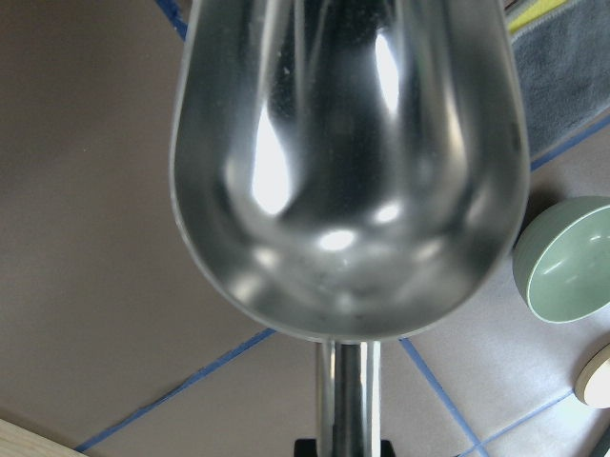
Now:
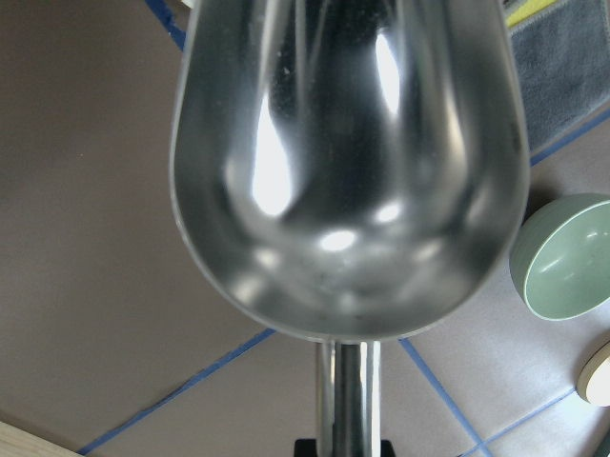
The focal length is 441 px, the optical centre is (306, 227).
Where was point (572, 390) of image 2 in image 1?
[570, 392]
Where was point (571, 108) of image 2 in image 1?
[578, 110]
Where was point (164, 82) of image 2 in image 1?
[169, 77]
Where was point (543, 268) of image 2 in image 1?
[546, 270]
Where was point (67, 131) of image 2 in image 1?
[69, 126]
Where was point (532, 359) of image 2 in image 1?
[531, 361]
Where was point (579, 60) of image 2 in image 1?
[587, 62]
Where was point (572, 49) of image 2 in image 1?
[581, 50]
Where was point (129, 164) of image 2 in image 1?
[131, 160]
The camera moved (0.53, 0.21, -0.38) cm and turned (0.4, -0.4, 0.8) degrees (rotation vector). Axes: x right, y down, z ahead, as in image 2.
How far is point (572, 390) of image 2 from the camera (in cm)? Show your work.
Match in image 1: (570, 392)
Lens distortion: small
Without the rotation = (570, 392) rotated by (-0.4, 0.4, -0.8) degrees = (577, 392)
Parallax in x = 577 - 572 = 5 px, too small to triangulate
Depth by eye: about 62.5 cm
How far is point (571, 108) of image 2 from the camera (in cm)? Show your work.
Match in image 1: (578, 110)
Lens distortion: small
Without the rotation = (578, 110) rotated by (-0.4, 0.4, -0.8) degrees = (580, 109)
Parallax in x = 580 - 571 = 9 px, too small to triangulate
Depth by eye: about 37.7 cm
